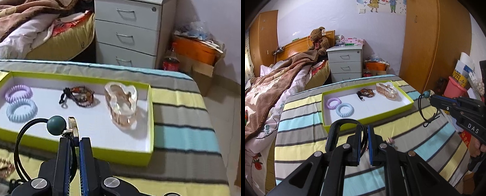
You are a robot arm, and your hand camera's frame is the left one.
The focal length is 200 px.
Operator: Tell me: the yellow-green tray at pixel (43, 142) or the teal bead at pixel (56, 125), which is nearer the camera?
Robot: It looks like the teal bead is nearer.
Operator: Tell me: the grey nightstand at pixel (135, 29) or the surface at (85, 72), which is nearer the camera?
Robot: It looks like the surface at (85, 72) is nearer.
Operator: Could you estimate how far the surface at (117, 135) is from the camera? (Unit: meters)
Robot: It's roughly 0.296 meters from the lens.
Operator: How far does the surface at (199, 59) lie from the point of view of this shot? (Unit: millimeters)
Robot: 1163 millimeters.
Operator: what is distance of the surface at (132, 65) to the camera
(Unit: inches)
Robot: 45.5 inches or so.
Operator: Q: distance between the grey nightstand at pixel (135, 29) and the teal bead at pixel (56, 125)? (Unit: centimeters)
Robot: Just about 98.5 centimeters.
